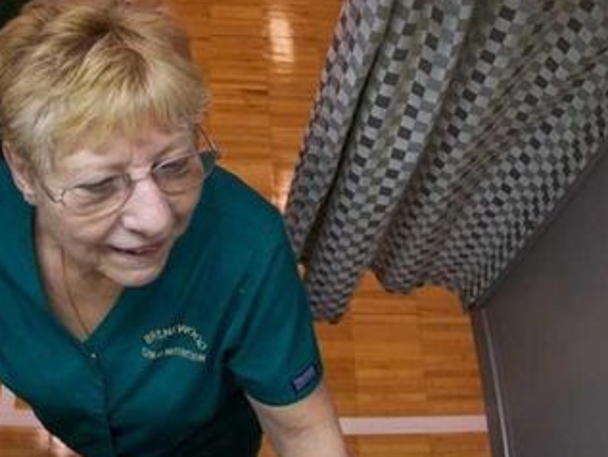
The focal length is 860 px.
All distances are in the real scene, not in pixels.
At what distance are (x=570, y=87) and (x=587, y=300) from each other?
0.32m

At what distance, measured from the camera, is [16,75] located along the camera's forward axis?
0.67 meters

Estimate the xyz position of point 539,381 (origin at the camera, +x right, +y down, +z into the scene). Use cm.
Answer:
(38, 25, 144)

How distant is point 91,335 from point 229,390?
0.70 feet

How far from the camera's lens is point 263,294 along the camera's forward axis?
2.70 ft

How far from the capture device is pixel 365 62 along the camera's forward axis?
95 centimetres

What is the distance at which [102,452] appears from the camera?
1093 millimetres

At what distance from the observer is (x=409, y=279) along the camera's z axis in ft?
4.67

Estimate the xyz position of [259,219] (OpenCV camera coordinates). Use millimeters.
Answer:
(-44, -8, 831)

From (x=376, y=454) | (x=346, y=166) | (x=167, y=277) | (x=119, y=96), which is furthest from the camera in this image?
(x=376, y=454)

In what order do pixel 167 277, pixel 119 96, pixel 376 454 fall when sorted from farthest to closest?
pixel 376 454 → pixel 167 277 → pixel 119 96

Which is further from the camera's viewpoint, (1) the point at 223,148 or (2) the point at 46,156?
(1) the point at 223,148

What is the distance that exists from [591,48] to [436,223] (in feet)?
1.10

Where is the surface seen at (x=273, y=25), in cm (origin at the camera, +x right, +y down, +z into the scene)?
(-7, -40, 174)

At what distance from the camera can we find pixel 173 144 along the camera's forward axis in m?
0.68

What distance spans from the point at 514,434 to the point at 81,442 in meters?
0.79

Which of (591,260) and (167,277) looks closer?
(167,277)

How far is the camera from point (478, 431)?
5.15 feet

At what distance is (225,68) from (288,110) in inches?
6.0

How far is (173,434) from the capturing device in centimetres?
104

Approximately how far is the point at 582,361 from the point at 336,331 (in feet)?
1.44

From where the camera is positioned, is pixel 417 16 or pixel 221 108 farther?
pixel 221 108

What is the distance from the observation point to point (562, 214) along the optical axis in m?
1.31
